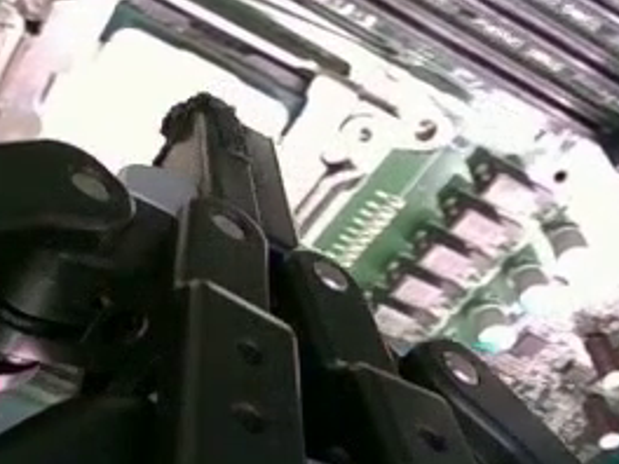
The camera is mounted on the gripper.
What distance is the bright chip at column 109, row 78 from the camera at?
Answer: 17.9 centimetres.
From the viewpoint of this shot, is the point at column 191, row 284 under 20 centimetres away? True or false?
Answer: True.
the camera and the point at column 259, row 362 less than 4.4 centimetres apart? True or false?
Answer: False.
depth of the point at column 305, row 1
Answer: 17.9 centimetres.
